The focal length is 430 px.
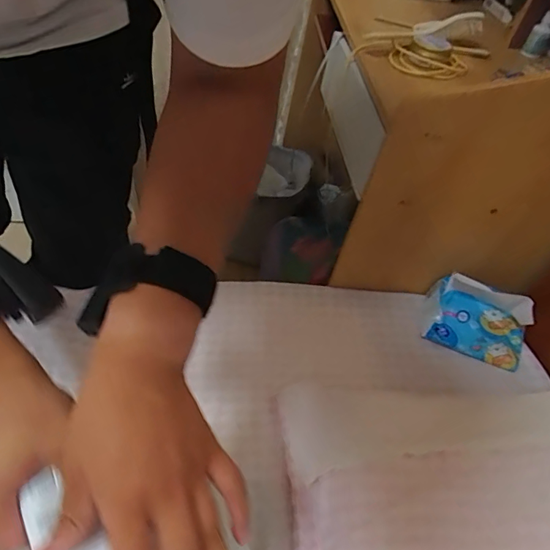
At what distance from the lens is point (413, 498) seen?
0.417 metres

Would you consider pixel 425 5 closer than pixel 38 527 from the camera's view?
No

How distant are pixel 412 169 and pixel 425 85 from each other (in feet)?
0.501

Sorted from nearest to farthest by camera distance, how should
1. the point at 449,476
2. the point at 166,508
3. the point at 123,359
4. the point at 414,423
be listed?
1. the point at 166,508
2. the point at 123,359
3. the point at 449,476
4. the point at 414,423

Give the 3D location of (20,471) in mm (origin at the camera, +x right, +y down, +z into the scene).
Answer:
(-161, 124, 259)

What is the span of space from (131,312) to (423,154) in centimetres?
38.5

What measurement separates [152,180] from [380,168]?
0.324 metres

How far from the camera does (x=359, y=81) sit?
61.9 centimetres

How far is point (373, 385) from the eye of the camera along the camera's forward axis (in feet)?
1.936

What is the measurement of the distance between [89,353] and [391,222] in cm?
41.5

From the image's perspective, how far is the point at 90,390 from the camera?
0.826ft

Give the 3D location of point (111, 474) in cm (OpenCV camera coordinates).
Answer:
(-9.2, 11.2, 23.4)

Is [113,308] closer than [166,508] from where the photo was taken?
No

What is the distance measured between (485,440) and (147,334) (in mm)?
385

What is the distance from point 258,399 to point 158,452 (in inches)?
12.23

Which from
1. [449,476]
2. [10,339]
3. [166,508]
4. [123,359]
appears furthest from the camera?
[449,476]

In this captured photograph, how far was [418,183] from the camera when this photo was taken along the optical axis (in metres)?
0.540

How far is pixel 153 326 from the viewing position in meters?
0.270

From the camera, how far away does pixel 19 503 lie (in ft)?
0.858

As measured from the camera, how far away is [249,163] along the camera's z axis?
11.82 inches

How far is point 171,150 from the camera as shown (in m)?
0.323

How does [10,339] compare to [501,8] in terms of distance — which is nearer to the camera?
[10,339]

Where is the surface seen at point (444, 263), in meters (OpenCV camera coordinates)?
(0.253, -0.016, 0.669)
